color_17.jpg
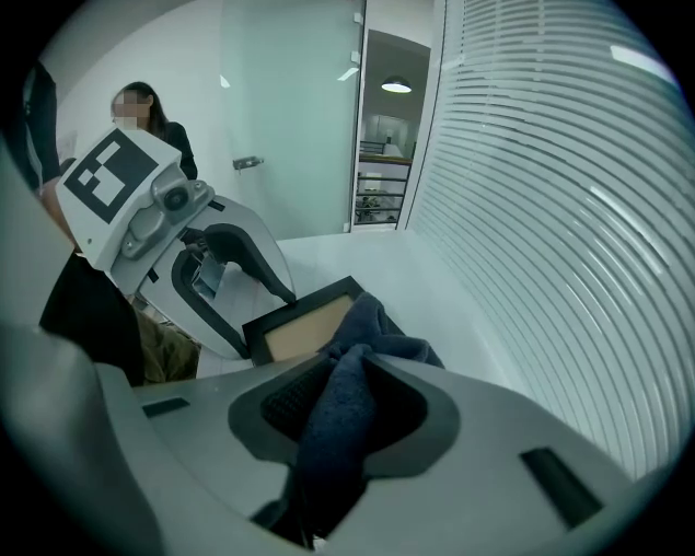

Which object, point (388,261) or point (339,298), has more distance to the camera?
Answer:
point (388,261)
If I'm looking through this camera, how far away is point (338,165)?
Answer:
about 115.4 cm
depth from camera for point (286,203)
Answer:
about 123.9 cm
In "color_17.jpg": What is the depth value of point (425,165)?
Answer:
about 42.0 cm
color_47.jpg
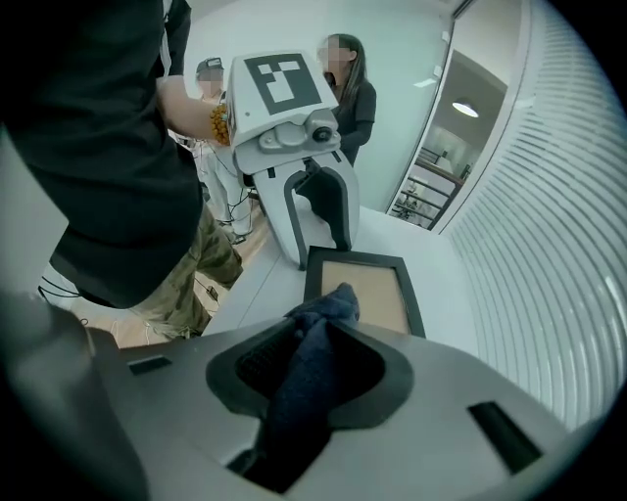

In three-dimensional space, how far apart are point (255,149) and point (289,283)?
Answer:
about 12.7 cm
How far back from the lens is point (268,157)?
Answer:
about 11.1 cm
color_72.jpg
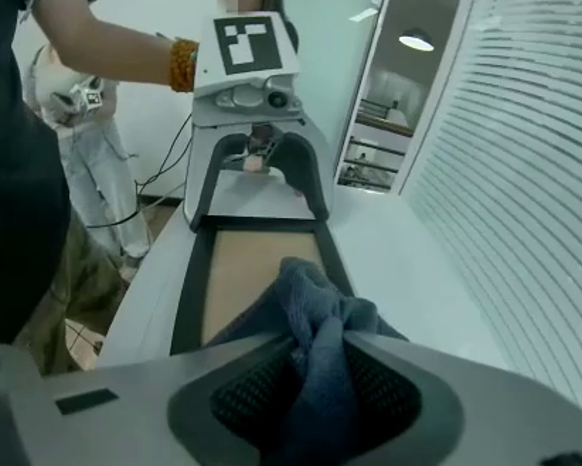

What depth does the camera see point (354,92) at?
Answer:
about 119.1 cm
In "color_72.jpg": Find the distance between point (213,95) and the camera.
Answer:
about 16.5 cm
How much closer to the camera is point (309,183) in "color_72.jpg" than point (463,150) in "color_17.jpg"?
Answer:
7.8 cm
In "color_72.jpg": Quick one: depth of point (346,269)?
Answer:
about 18.0 cm
